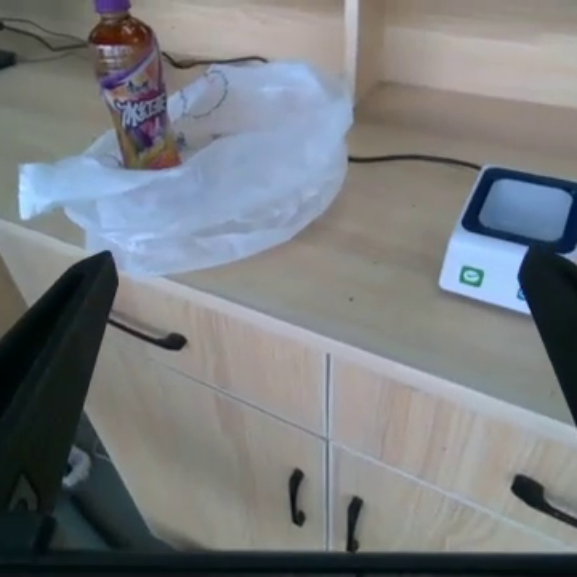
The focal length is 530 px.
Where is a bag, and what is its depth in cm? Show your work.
Location: (238, 161)
Edges: (87, 237), (348, 102)
Size in pixels = sqrt((348 - 87)^2 + (237 - 102)^2) = 294 px
Physical size: about 25.2 cm
Distance from the camera = focal length * physical size / size in pixels = 530 * 25.2 / 294 = 45.4 cm
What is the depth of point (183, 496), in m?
0.902
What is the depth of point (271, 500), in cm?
67.5
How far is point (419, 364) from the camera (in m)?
0.373
